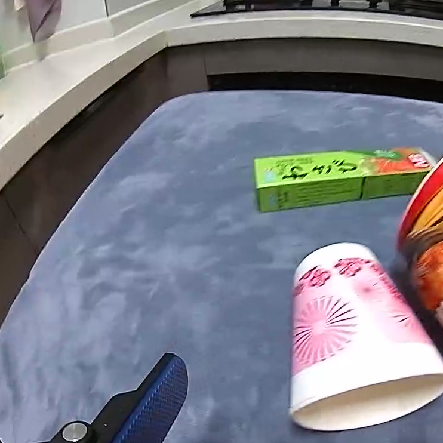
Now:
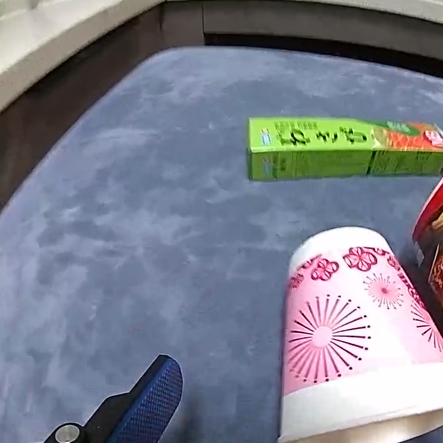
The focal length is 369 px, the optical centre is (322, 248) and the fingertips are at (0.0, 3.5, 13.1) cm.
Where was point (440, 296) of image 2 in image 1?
[421, 294]
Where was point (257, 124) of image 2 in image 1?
[261, 164]
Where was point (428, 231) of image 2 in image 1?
[408, 241]
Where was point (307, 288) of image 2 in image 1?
[306, 294]
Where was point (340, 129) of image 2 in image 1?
[333, 162]
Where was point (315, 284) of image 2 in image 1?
[313, 289]
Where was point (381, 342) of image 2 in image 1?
[366, 328]
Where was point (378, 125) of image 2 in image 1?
[367, 154]
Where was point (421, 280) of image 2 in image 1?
[405, 282]
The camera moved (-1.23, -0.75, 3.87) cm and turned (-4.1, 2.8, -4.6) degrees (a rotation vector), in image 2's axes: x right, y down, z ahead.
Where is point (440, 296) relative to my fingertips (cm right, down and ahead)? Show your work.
Same point in image 1: (421, 294)
Lens distortion: small
Corrected for the turn = (421, 294) rotated by (4.1, -2.8, 4.6) degrees = (398, 274)
Parallax in x = 398 - 440 = -42 px
Pixels from centre = 398 - 322 = 76 px
Depth = (focal length · move right - pixels from centre · move ahead) / parallax = (369 · (-1.23) - 76 · 3.87) / (-42) = (-453.87 - 294.12) / (-42) = -747.99 / (-42) = 17.8 cm
Right of the camera ≈ 5.9 cm
Down from the camera ≈ 2.4 cm
Offset = (right, down, depth) - fingertips = (5.9, 2.4, 17.8) - (0.0, 3.5, 13.1) = (5.9, -1.1, 4.7) cm
Is that point where the fingertips would close? no
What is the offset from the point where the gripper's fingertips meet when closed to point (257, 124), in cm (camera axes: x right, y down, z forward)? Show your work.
Same point in image 1: (261, 164)
Lens distortion: small
Corrected for the turn = (261, 164) rotated by (4.1, -2.8, 4.6) degrees = (249, 129)
Parallax in x = 249 - 257 = -8 px, too small to triangulate
Depth ≈ 24.7 cm
Right of the camera ≈ -4.6 cm
Down from the camera ≈ -8.8 cm
Offset = (right, down, depth) - fingertips = (-4.6, -8.8, 24.7) - (0.0, 3.5, 13.1) = (-4.6, -12.3, 11.6) cm
Is that point where the fingertips would close? no
